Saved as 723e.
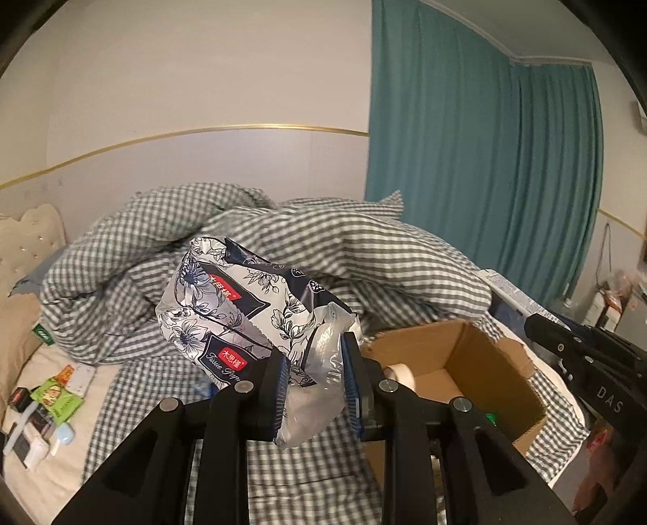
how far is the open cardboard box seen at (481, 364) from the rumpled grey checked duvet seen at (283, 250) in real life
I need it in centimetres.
47.0 centimetres
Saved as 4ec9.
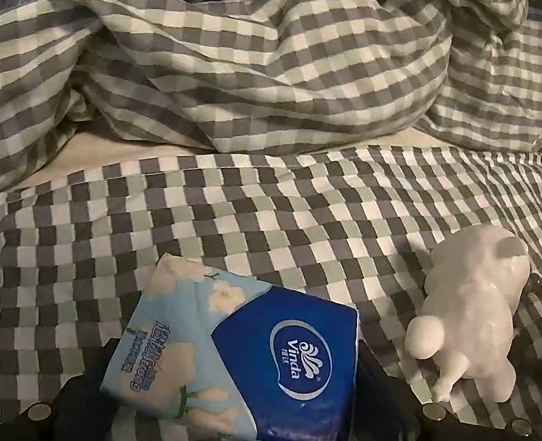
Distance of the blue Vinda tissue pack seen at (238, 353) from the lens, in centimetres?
9.1 centimetres
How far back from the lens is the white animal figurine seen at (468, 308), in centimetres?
10.8 centimetres
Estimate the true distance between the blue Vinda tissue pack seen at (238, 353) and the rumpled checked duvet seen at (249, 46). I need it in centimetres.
15.1 centimetres
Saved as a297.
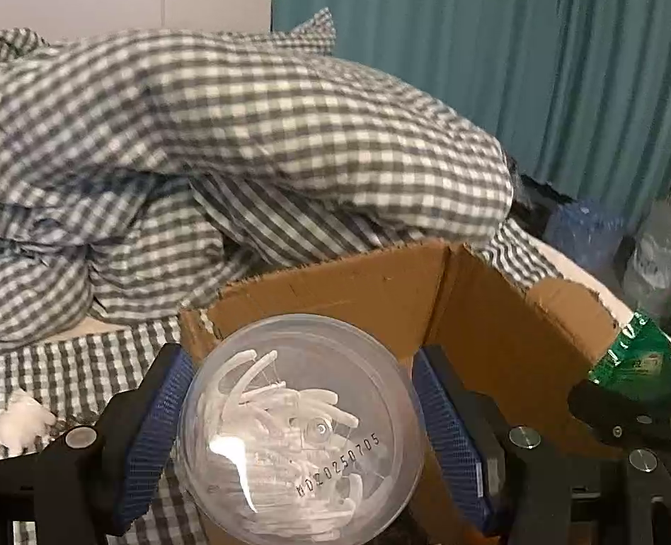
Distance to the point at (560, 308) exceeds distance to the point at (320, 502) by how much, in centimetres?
21.3 centimetres
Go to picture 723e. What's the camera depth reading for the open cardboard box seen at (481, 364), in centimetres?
39.7 centimetres
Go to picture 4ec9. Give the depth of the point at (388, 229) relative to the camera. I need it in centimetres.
16.4 centimetres
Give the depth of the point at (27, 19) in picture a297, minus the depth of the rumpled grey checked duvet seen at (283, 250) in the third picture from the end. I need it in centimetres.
32.1 centimetres
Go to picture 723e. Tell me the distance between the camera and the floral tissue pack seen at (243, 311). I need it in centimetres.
12.3 centimetres
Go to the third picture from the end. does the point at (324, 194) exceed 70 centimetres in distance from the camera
yep
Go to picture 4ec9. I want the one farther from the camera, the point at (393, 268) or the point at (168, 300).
the point at (393, 268)
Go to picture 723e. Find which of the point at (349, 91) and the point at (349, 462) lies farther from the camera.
the point at (349, 91)
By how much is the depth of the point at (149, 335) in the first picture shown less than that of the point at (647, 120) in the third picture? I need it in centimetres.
113.1 centimetres
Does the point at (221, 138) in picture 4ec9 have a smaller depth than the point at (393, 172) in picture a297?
yep
